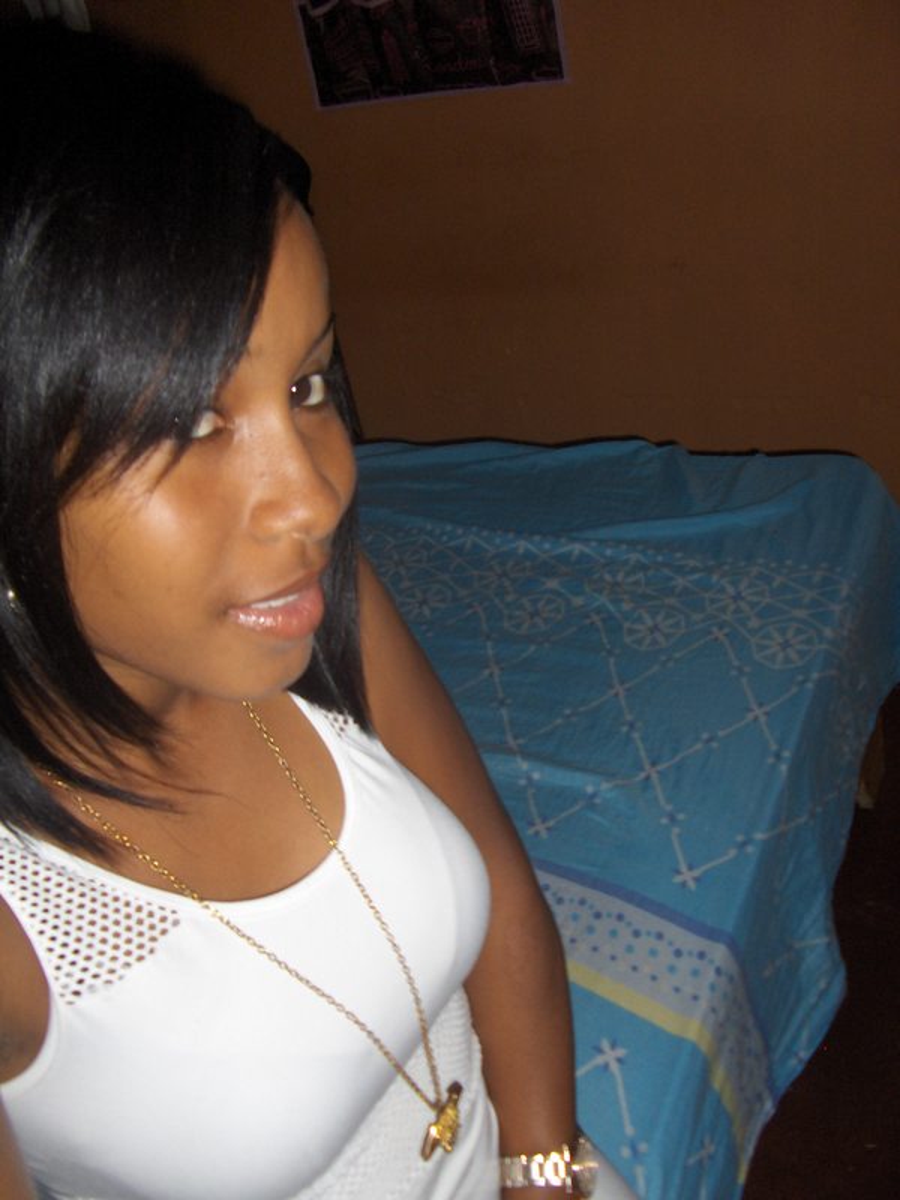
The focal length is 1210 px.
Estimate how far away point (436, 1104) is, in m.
0.552
